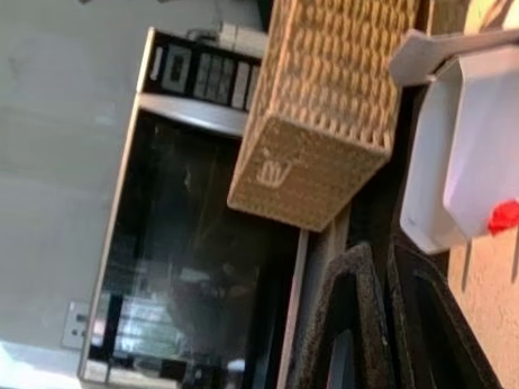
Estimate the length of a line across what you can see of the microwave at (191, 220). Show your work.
True size ≈ 27.5 cm
Endpoints: (112, 206), (307, 241)
Size in the image = √((307 − 112)² + (241 − 206)²) = 198 px
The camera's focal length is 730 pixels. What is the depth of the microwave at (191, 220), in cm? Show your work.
Depth = focal length × true size ÷ size in the image = 730 × 27.5 ÷ 198 = 101.4 cm
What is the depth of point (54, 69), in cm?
137.7
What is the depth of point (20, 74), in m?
1.356
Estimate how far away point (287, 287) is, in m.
1.034
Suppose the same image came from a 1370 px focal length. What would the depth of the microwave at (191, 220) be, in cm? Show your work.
Depth = focal length × true size ÷ size in the image = 1370 × 27.5 ÷ 198 = 190.3 cm
